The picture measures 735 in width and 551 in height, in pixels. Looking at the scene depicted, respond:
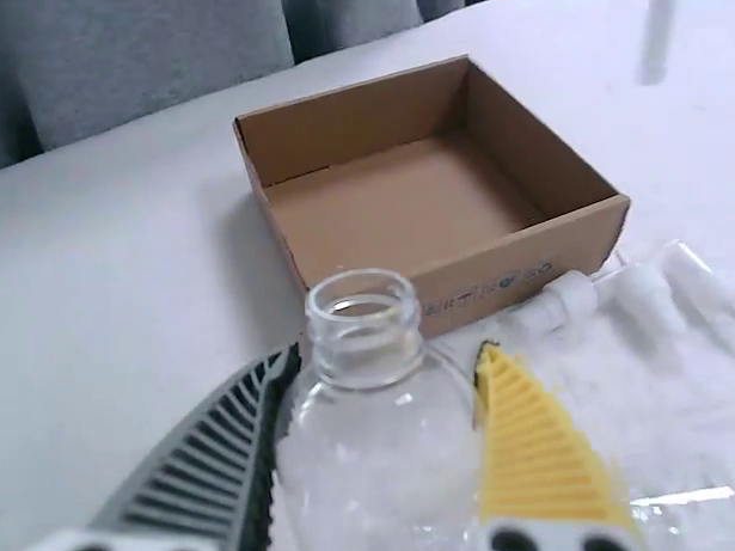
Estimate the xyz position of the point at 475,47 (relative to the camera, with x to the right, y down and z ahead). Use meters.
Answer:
(0.096, -0.204, 0.486)

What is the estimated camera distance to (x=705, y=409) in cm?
23.6

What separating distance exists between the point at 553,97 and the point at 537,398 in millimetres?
366

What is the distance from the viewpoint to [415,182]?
1.161 ft

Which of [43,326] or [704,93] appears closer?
[43,326]

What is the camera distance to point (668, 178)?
0.340 m

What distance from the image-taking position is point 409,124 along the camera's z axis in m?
0.366

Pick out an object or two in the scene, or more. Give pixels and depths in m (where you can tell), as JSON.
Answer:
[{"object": "cardboard box", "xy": [504, 271], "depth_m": 0.249}, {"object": "uncapped clear bottle", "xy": [374, 469]}]

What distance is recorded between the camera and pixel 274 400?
0.111 meters

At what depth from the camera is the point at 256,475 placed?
9.3 cm

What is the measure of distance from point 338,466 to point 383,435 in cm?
1.1

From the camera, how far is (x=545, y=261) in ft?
0.843

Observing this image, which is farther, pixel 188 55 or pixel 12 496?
pixel 188 55

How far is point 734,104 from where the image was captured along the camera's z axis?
1.271ft

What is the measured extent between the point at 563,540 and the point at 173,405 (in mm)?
228

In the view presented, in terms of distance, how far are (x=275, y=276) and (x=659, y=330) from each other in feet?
0.665

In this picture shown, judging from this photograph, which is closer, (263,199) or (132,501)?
(132,501)

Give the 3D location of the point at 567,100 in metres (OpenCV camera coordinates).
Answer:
(0.151, -0.132, 0.413)
